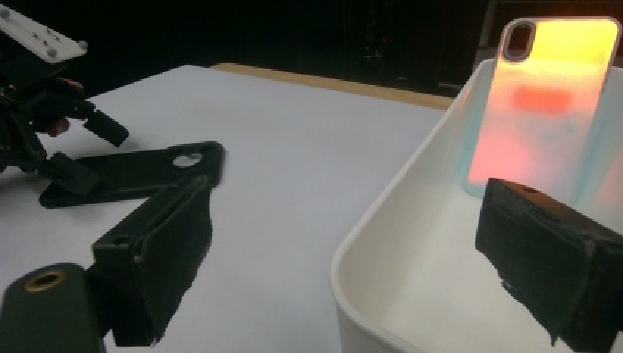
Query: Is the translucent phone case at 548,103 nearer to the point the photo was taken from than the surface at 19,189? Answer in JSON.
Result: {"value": true}
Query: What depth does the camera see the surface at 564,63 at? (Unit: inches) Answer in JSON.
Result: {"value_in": 9.5}
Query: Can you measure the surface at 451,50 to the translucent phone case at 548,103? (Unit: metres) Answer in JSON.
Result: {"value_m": 1.508}
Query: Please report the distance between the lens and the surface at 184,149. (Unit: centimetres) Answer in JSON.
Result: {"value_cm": 34.8}
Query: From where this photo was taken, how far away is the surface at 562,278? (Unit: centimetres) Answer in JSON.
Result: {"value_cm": 6.8}
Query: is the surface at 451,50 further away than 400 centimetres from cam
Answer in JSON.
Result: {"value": false}
